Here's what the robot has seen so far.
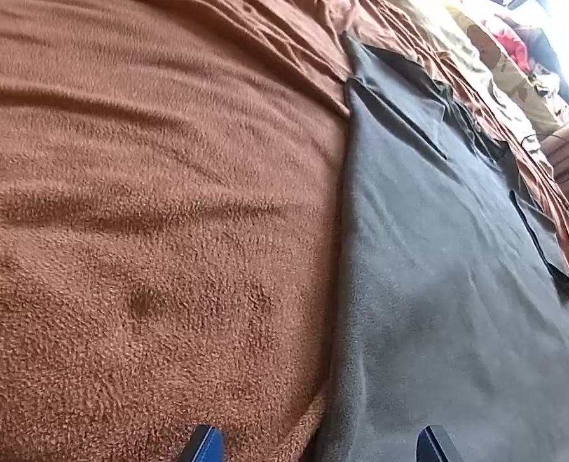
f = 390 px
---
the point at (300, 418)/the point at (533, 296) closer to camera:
The point at (300, 418)
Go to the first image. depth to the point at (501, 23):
151 centimetres
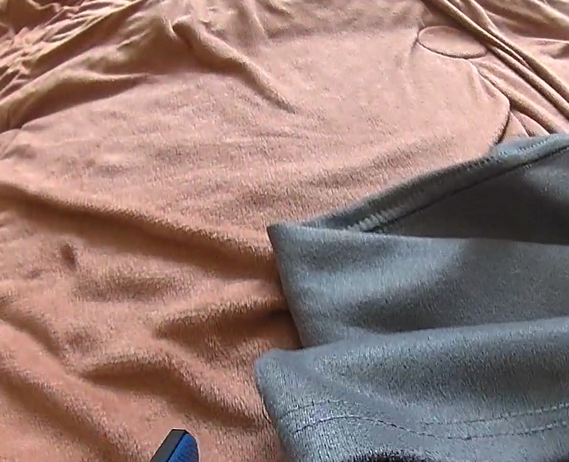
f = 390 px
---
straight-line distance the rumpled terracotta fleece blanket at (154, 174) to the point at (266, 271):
10 centimetres
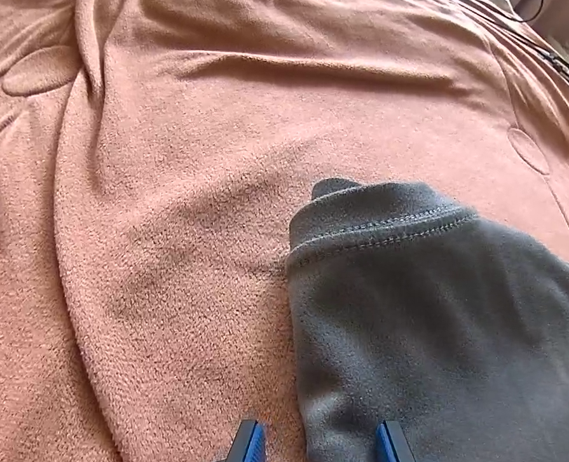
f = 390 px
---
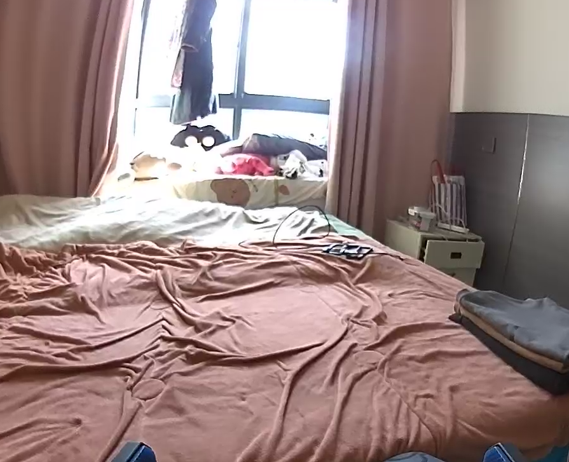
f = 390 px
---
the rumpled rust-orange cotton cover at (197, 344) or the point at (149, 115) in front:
The rumpled rust-orange cotton cover at (197, 344)
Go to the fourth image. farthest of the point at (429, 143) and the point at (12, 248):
The point at (429, 143)
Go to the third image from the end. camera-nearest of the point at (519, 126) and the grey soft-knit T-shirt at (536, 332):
The grey soft-knit T-shirt at (536, 332)
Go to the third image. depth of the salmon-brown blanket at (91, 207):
15 centimetres
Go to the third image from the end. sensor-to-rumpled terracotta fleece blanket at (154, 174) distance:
21 centimetres
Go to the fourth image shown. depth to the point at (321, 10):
278 centimetres
